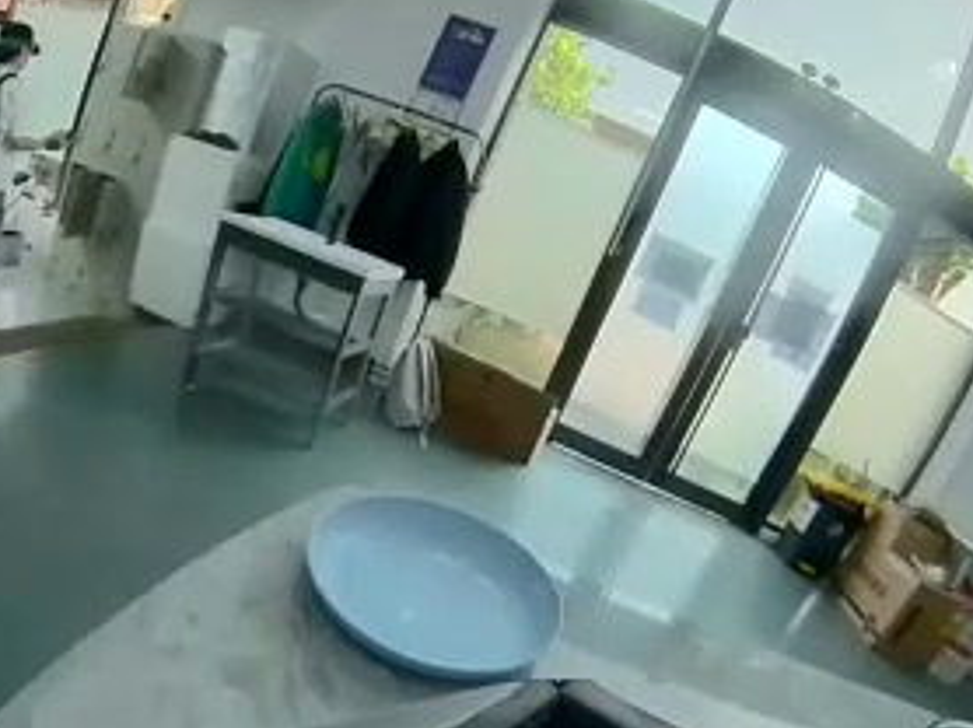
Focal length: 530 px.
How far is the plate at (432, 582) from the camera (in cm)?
48.8
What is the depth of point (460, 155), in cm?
238.0
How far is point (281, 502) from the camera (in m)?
1.584
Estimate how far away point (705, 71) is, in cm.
259.8
